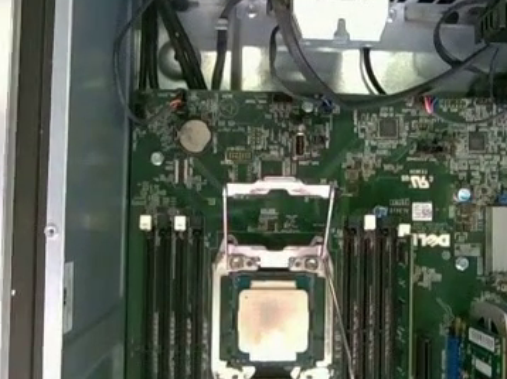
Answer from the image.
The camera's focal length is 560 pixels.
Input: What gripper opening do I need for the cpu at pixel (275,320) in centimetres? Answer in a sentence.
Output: The breadth of the cpu at pixel (275,320) is about 4.4 centimeters.
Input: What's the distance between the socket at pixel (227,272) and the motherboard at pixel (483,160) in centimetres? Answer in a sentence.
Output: A string stretched from the socket at pixel (227,272) to the motherboard at pixel (483,160) would measure 17.9 centimeters.
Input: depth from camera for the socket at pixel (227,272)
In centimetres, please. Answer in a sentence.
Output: The scene depth at the socket at pixel (227,272) is 35.1 centimeters.
